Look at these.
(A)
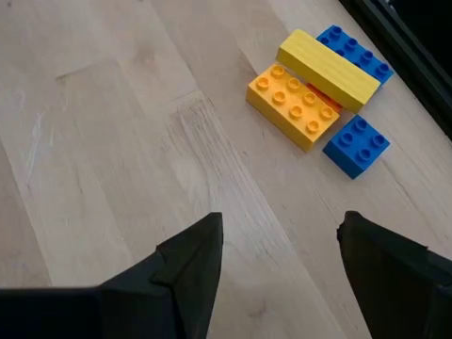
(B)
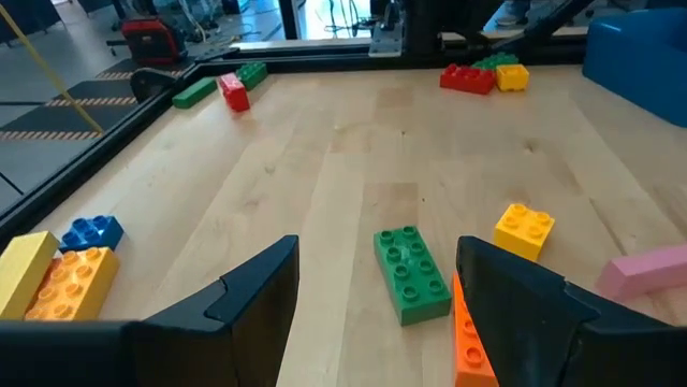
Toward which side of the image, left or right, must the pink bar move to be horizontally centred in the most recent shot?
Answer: left
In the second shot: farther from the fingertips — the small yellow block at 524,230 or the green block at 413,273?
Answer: small yellow block
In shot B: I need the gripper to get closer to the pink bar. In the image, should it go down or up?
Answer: down
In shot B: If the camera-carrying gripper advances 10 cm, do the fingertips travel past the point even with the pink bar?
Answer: yes
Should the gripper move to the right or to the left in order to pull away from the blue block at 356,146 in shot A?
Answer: left
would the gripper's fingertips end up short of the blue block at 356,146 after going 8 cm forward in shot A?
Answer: yes
